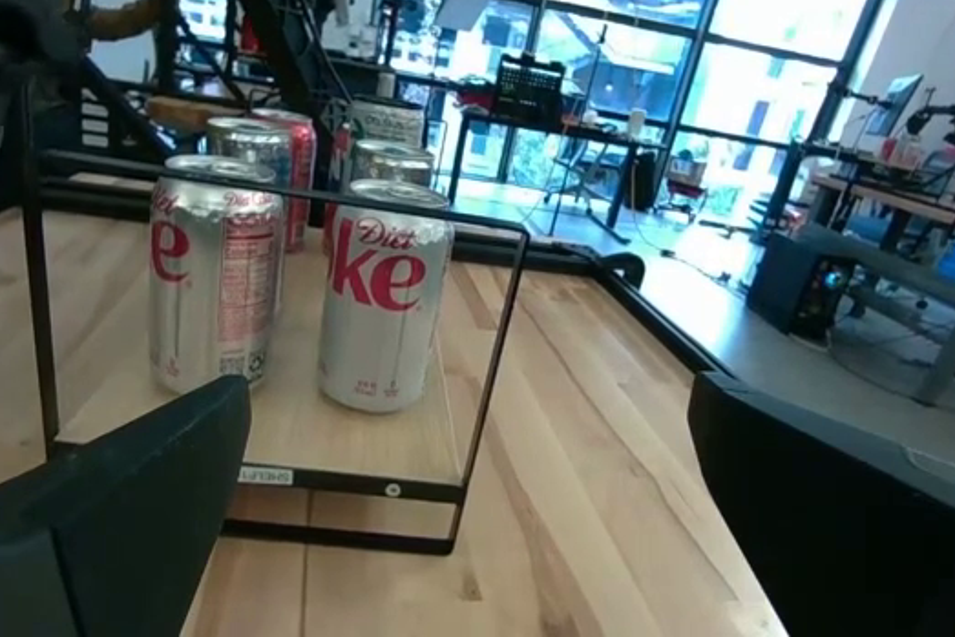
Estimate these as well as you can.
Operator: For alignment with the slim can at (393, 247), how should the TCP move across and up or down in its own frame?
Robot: 27 mm left; 21 mm down
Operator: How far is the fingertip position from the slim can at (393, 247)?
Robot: 199 mm
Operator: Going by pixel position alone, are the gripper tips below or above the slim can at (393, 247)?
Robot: below
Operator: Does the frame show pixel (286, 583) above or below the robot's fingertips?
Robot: below
